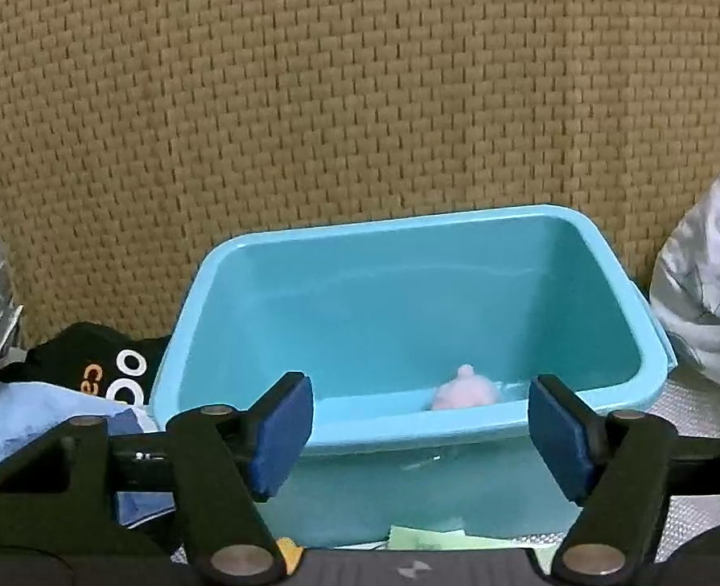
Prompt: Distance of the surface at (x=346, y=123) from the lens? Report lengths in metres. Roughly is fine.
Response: 0.46 m.

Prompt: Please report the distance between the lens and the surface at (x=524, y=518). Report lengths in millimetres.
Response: 346 mm.

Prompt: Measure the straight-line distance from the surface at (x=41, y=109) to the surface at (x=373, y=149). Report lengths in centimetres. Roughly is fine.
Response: 29 cm.

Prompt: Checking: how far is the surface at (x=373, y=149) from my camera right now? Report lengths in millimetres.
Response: 473 mm.

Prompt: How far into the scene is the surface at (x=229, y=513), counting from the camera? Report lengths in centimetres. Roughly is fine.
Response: 7 cm.

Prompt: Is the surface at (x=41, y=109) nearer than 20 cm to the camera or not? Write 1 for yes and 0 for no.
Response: 0

